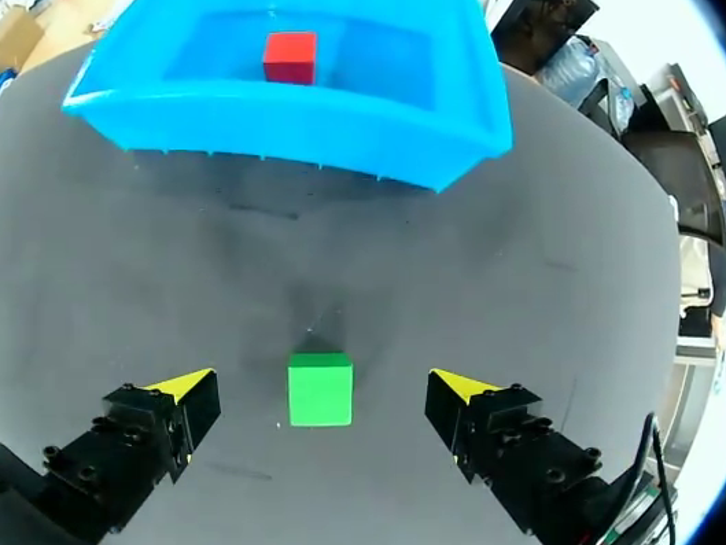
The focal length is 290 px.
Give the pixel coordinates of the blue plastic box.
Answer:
(284, 122)

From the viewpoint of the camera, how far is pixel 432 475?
0.501 feet

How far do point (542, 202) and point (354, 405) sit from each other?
0.623 ft

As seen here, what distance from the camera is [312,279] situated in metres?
0.151

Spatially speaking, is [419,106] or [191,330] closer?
[191,330]

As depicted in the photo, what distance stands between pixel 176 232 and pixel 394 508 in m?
0.223

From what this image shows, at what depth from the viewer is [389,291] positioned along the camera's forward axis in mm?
157

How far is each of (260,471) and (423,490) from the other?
10.7 cm

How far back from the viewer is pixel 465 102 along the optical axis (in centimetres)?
12.1

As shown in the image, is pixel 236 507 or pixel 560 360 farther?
pixel 560 360

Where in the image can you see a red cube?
(290,56)

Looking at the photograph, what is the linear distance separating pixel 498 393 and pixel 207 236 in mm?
154

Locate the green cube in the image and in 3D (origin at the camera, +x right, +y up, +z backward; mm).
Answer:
[320,386], at (-18, -50, -119)

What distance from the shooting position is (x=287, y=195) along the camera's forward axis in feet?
0.498

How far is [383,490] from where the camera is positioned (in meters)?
0.147

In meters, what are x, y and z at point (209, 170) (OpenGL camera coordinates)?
(-0.088, 0.060, -0.145)

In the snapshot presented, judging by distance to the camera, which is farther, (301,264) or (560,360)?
(560,360)

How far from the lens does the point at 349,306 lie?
153 mm

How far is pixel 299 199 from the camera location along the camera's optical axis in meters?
0.153

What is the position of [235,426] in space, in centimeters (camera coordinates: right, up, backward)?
(-7.0, -8.8, -13.6)
